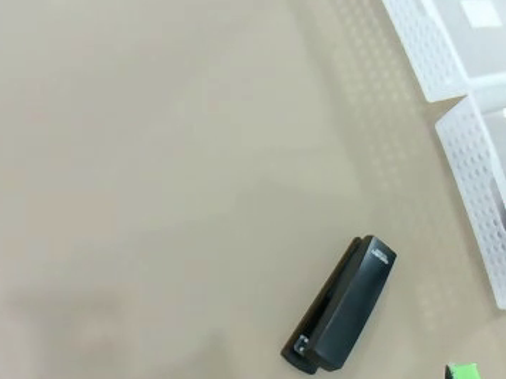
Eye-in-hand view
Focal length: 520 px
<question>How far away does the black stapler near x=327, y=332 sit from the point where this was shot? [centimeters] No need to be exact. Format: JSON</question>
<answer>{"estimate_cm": 37}</answer>
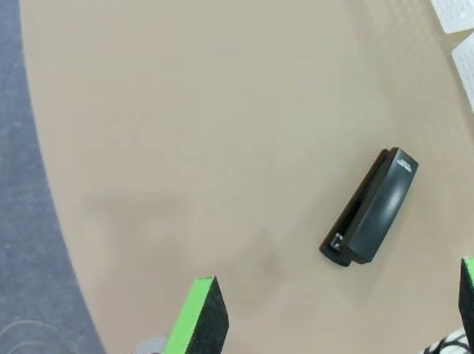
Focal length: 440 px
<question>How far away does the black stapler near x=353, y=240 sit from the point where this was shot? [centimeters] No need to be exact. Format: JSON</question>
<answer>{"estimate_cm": 36}</answer>
